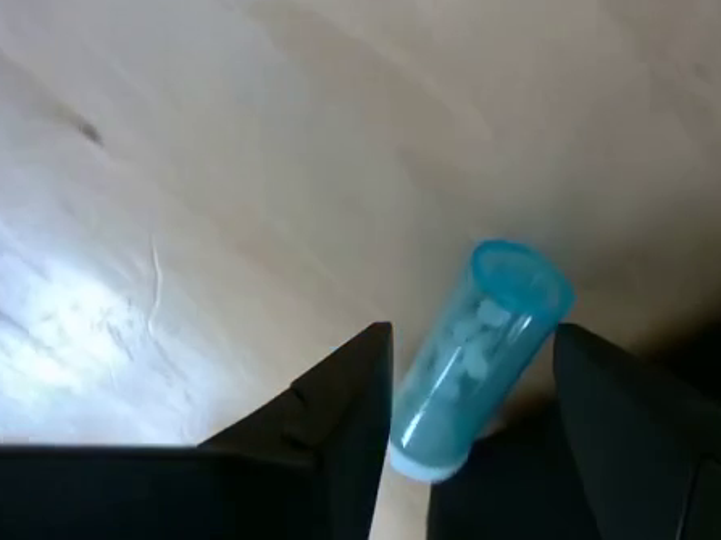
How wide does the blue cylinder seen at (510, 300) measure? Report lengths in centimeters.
The span of the blue cylinder seen at (510, 300) from edge to edge is 2.0 cm.
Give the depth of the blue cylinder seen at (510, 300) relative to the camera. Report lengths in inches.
The blue cylinder seen at (510, 300) sits 4.0 in from the camera.
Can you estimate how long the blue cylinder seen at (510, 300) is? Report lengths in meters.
The object referred to as the blue cylinder seen at (510, 300) is roughly 0.057 m long.
